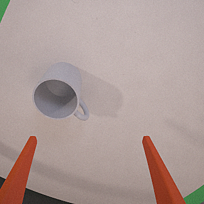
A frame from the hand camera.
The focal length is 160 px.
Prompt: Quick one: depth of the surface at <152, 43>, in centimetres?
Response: 27.1 cm

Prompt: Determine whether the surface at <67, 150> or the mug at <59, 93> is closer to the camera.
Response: the mug at <59, 93>

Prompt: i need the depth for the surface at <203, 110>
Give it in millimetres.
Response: 360 mm

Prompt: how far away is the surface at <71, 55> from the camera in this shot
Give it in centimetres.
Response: 27.5 cm

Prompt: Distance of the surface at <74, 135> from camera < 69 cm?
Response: yep

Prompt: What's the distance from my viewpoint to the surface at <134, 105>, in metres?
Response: 0.338 m

